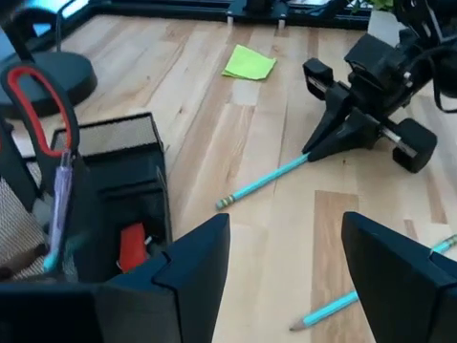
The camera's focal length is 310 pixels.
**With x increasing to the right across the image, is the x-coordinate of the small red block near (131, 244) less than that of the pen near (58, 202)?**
No.

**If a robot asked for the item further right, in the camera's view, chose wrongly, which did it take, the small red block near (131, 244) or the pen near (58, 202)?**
The pen.

